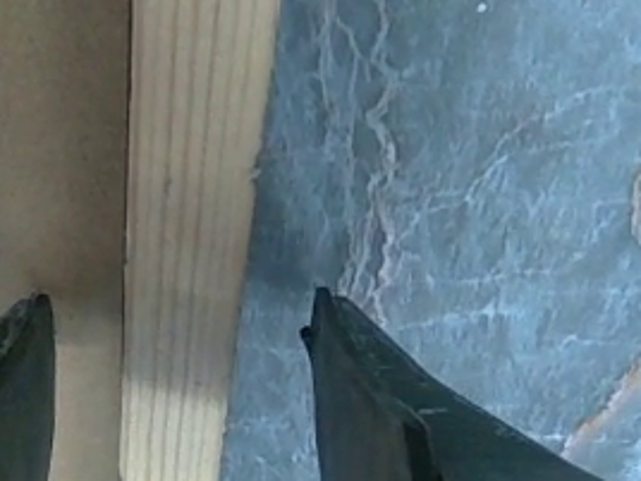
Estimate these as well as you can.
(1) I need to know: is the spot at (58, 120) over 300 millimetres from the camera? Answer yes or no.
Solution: no
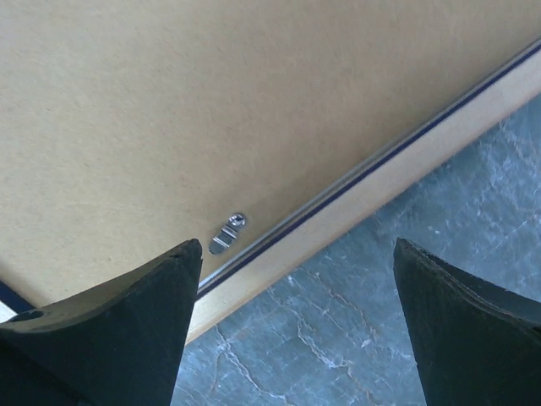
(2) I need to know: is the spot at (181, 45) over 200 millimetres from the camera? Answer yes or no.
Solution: no
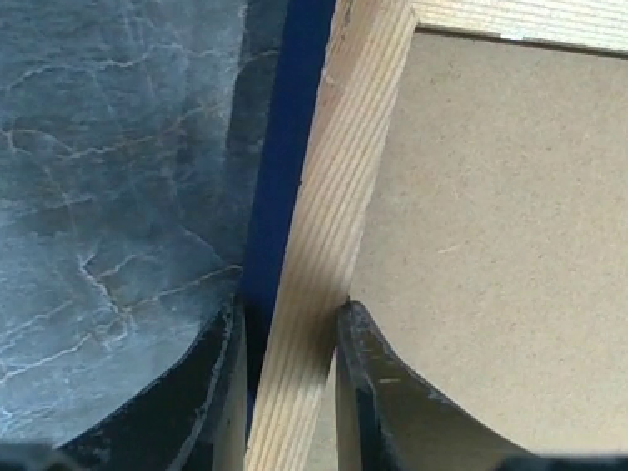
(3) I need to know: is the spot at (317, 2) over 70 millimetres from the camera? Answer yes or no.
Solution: yes
